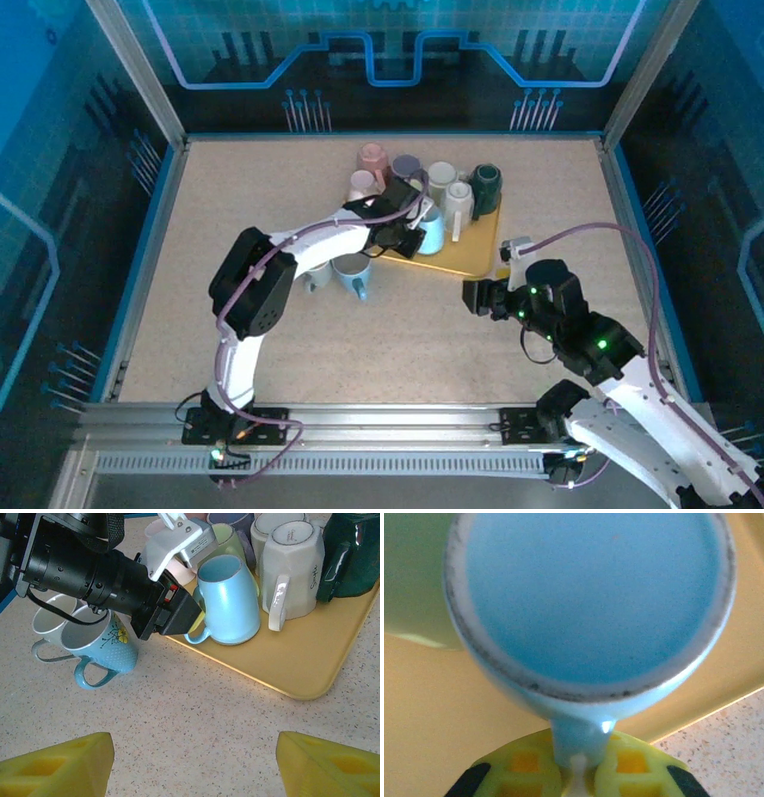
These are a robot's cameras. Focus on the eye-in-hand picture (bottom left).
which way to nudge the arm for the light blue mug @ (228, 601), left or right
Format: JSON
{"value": "right"}
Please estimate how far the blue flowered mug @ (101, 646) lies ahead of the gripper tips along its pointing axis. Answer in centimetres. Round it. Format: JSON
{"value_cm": 21}
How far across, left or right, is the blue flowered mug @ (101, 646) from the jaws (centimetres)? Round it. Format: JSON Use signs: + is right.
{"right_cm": -12}
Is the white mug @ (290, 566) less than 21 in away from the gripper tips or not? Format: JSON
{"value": true}
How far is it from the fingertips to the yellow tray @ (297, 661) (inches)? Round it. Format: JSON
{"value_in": 10}
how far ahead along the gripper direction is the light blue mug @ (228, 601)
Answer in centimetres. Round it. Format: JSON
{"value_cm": 22}
